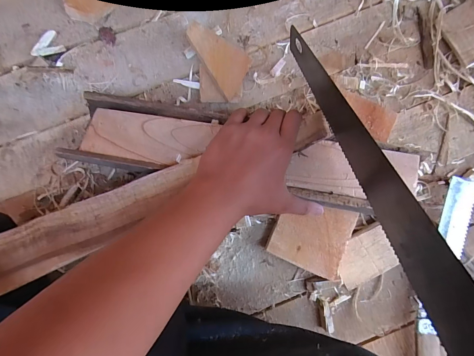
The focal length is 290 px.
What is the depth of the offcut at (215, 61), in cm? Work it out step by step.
Endpoints: (194, 21), (240, 96)
Physical size ~ 11.7 cm
Apparent size = sqrt((240 - 194)**2 + (96 - 21)**2) = 88 px
Distance = focal length * physical size / apparent size = 290 * 11.7 / 88 = 38.6 cm
